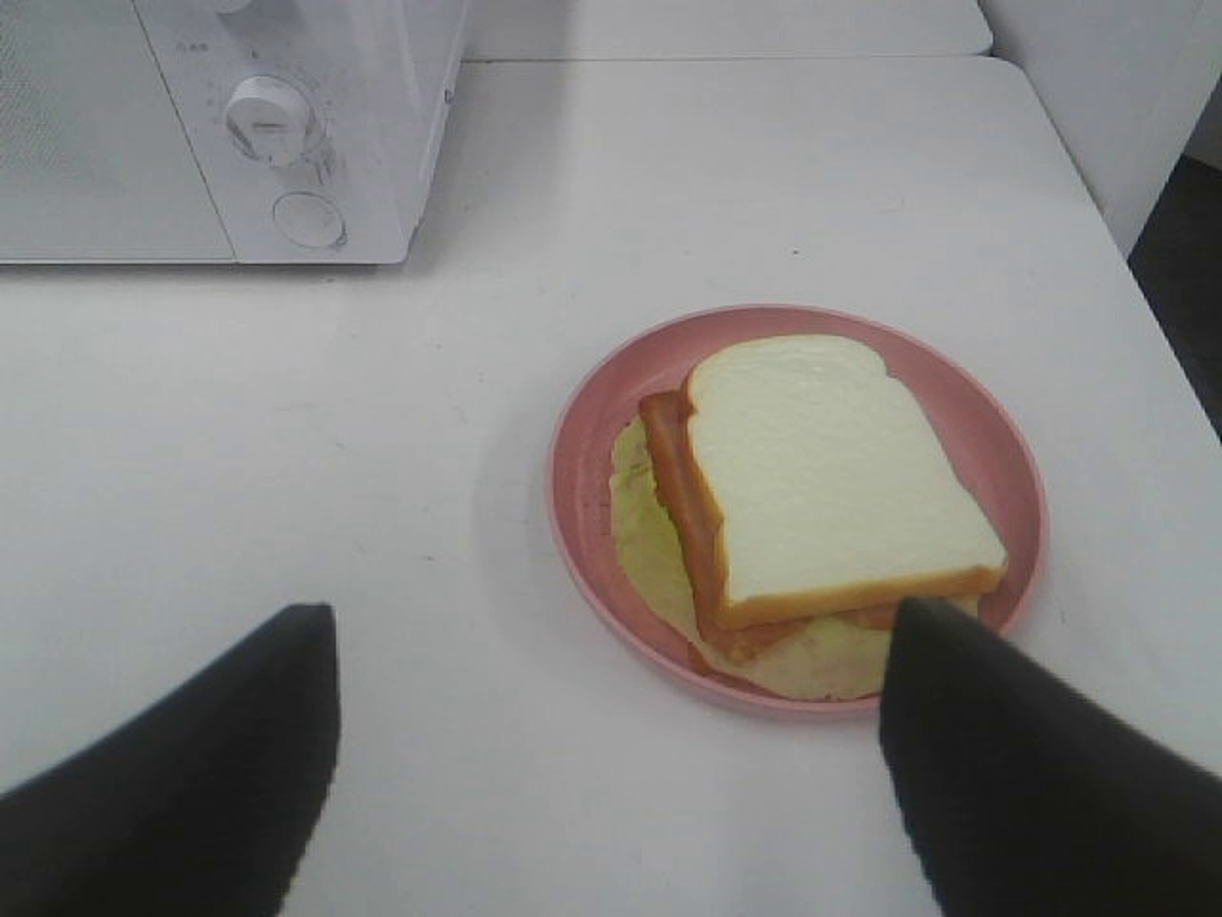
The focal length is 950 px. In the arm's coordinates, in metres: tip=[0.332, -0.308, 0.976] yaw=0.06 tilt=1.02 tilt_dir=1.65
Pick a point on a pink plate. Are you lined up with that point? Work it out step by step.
Pink plate: at (611, 409)
Spot straight below the gripper: below the image
Offset right in the image ≈ 0.003 m
Offset up in the image ≈ 0.228 m
Image right, in the arm's axes = (cos(yaw), sin(yaw)) = (cos(0.06), sin(0.06)) = (0.998, 0.060)
Image up, in the arm's axes = (-sin(yaw), cos(yaw)) = (-0.060, 0.998)
Move = offset right · image right + offset up · image up = 0.003 · (0.998, 0.060) + 0.228 · (-0.060, 0.998) = (-0.011, 0.228) m
New position = tip + move = (0.332, -0.308) + (-0.011, 0.228) = (0.321, -0.080) m
Length of the move = √((-0.011)² + 0.228²) = 0.228 m
Lined up (within 0.02 m)? 0.228 ≥ 0.02, so no
